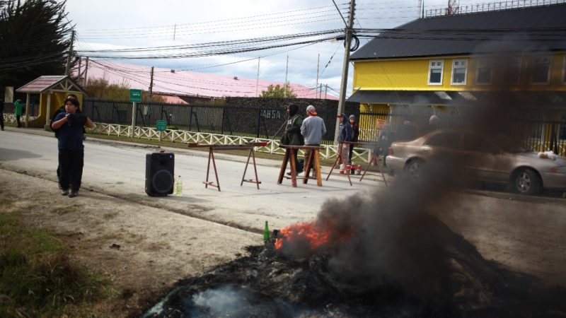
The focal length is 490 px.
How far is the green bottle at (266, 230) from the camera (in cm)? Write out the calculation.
Endpoints: (266, 220), (266, 242)
Actual size ≈ 28.6 cm
Size in the image = 242 - 220 = 22 px
Depth = focal length * actual size / size in the image = 490 * 28.6 / 22 = 637.0 cm
